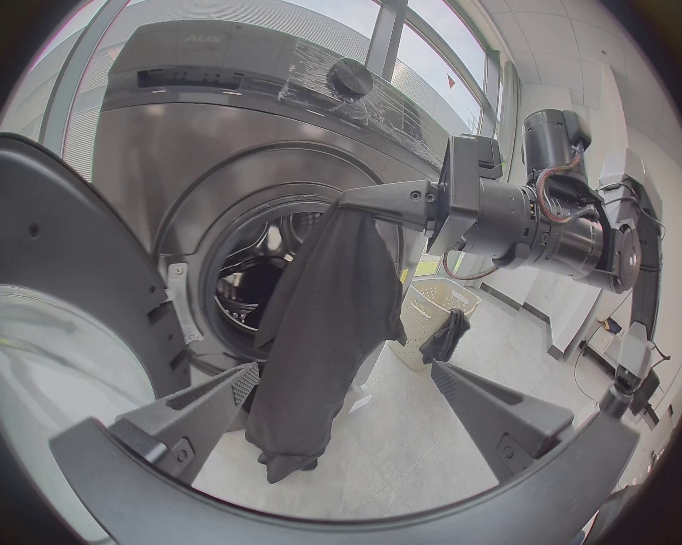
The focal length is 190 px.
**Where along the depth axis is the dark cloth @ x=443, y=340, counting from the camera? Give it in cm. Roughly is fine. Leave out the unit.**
57

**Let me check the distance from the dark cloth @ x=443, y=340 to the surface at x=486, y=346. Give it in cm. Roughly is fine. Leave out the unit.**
88

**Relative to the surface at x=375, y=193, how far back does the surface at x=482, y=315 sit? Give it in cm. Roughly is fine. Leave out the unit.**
135

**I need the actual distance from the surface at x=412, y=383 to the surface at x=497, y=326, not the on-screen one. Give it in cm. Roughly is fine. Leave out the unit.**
129

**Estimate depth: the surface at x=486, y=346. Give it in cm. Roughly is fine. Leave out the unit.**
105

